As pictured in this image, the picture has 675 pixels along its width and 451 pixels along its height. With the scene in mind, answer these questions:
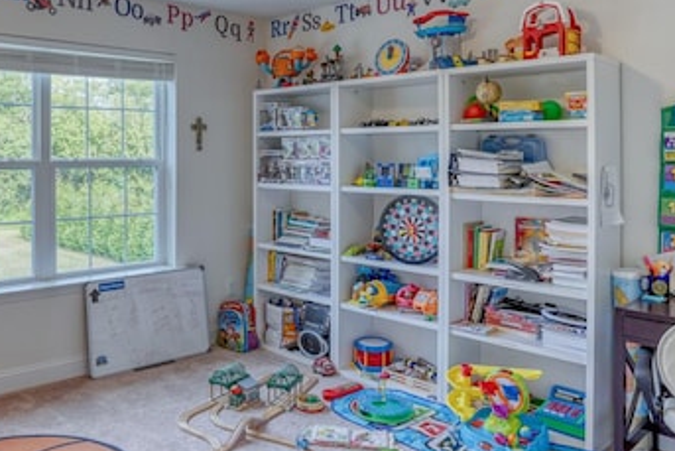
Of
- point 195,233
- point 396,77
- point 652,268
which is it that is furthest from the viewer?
point 195,233

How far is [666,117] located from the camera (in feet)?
10.4

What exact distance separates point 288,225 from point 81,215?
140cm

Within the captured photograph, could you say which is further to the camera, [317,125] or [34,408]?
[317,125]

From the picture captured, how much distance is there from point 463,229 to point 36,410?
239 cm

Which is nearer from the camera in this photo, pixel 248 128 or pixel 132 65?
pixel 132 65

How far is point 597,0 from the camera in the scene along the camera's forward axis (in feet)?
10.9

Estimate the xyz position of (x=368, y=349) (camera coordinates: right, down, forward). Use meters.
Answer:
(0.16, 0.72, 4.09)

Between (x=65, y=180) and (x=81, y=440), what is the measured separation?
1496 mm

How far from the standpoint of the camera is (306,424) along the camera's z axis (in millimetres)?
3391

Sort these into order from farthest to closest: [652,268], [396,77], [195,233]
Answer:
[195,233], [396,77], [652,268]

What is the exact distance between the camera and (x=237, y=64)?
4.50 m

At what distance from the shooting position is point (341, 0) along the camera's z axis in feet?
13.8

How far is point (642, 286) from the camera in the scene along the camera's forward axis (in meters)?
3.14

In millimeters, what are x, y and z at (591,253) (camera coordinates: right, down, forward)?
(1069, 102, 3120)

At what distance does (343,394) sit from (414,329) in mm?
658

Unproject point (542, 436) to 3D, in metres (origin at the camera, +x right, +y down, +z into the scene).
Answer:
(0.86, 0.90, 3.19)

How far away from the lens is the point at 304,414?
11.5 feet

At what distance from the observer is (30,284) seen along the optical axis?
11.8 ft

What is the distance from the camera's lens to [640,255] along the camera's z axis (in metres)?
3.32

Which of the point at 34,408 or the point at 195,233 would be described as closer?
the point at 34,408

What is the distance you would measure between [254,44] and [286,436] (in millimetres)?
2689

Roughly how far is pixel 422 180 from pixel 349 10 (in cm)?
128
